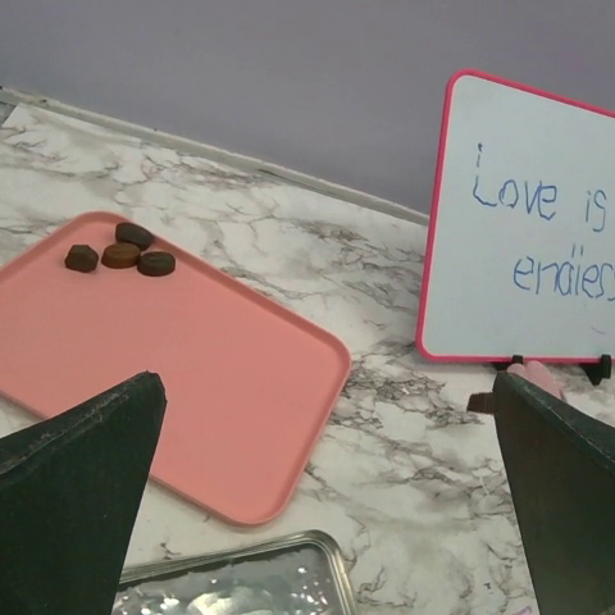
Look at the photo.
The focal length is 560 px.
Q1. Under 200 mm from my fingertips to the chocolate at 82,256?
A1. no

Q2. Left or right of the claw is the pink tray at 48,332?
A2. left

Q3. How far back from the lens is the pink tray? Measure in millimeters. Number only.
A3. 456

